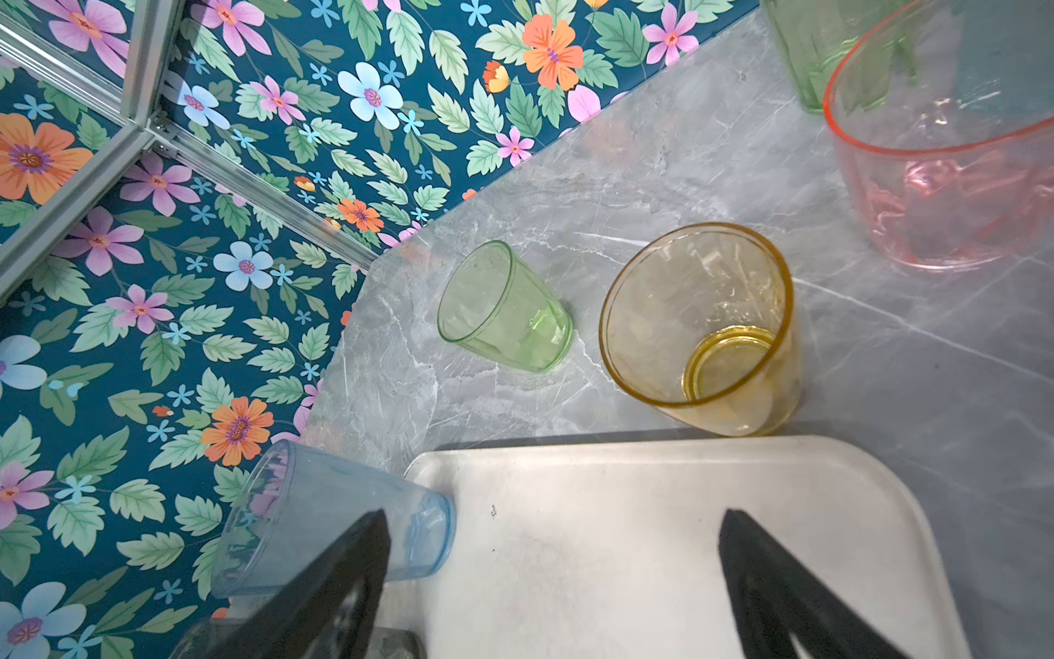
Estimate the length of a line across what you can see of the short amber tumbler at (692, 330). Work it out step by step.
Physical span ≈ 8.2 cm
Edge pixels: (599, 337), (798, 324)
Apparent span = √((798 − 599)² + (337 − 324)²) = 199 px
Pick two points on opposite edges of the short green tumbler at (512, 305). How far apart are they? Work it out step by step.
Physical span ≈ 7.3 cm
Edge pixels: (489, 359), (529, 268)
Apparent span = √((529 − 489)² + (359 − 268)²) = 99 px
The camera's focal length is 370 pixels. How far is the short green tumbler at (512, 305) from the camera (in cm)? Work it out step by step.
Depth = focal length × physical span ÷ apparent span = 370 × 7.3 ÷ 99 = 27.3 cm
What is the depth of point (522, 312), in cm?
27.1
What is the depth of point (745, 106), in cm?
31.3
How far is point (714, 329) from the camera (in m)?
0.233
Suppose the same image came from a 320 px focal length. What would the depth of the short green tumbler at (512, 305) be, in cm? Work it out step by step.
Depth = focal length × physical span ÷ apparent span = 320 × 7.3 ÷ 99 = 23.6 cm
